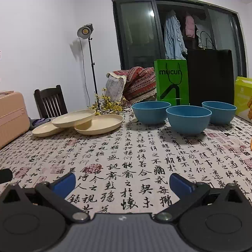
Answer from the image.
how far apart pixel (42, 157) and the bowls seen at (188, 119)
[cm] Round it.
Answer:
about 44 cm
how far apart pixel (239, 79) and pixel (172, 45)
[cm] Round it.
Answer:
about 236 cm
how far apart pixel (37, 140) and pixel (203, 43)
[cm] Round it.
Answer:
about 337 cm
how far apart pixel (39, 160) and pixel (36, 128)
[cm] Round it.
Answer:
about 32 cm
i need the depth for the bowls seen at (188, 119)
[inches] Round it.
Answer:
about 14 in
